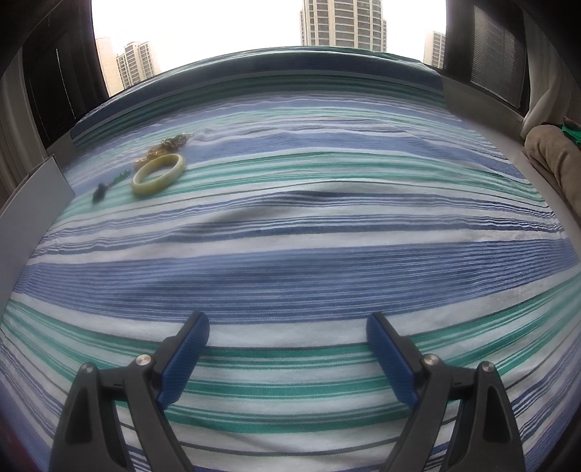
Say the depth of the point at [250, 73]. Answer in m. About 0.438 meters from the camera.
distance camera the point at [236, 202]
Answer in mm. Roughly 197 millimeters.
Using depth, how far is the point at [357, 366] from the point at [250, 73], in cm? Around 62.9 centimeters.
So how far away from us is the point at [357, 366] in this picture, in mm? I'd say 107 millimeters.
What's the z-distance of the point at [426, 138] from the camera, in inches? About 11.7 inches from the camera.
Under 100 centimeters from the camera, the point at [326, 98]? Yes
